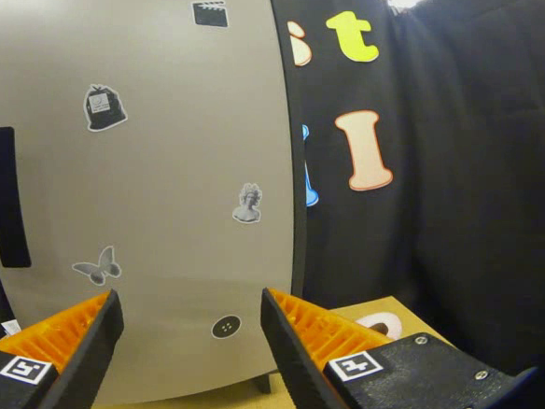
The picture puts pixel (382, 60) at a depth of 98 cm.
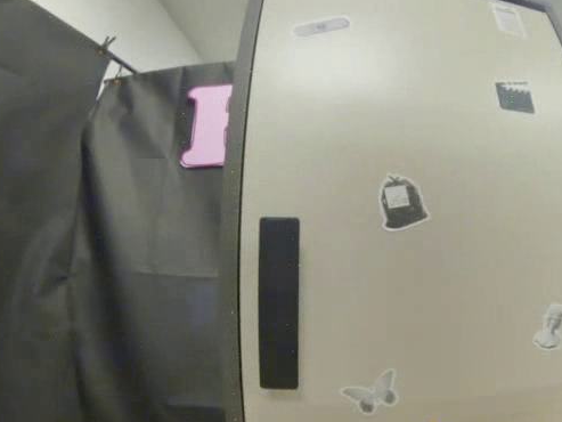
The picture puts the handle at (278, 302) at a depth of 29 cm.
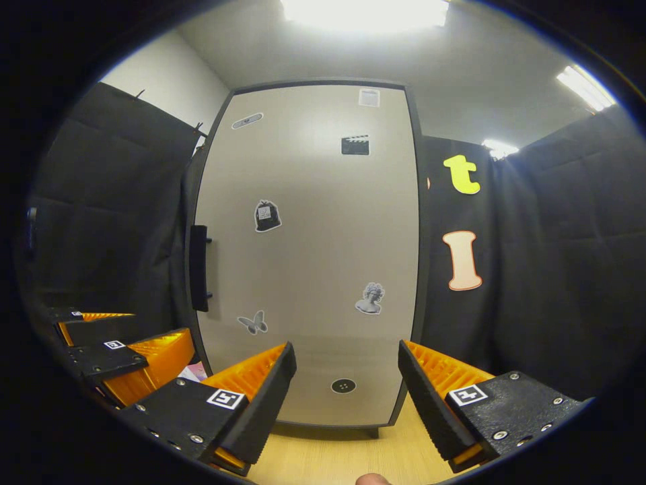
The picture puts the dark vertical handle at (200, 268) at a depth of 28 cm.
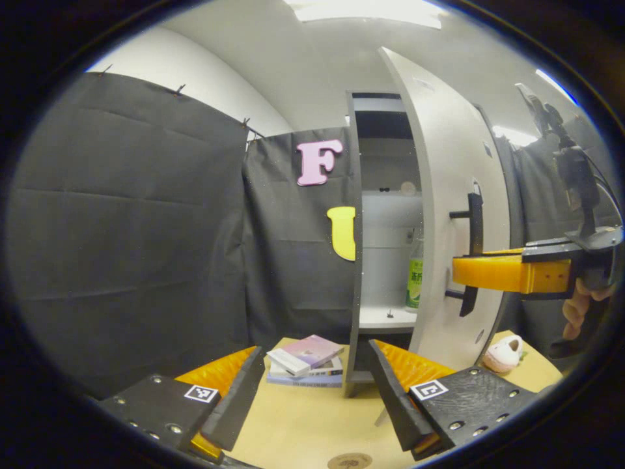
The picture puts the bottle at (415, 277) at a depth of 51 cm.
